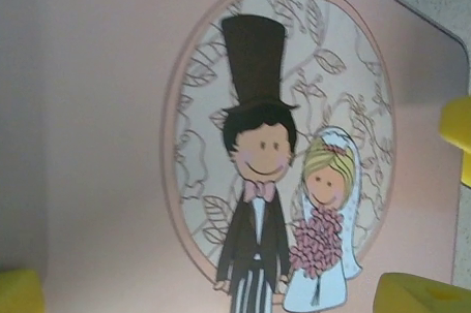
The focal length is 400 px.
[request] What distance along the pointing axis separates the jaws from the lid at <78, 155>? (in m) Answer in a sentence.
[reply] Counting only the direction the gripper points, the lid at <78, 155> is ahead of the jaw tips by 0.020 m.
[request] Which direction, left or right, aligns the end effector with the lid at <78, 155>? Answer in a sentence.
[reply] In the photo, the lid at <78, 155> is found to the left of the gripper.
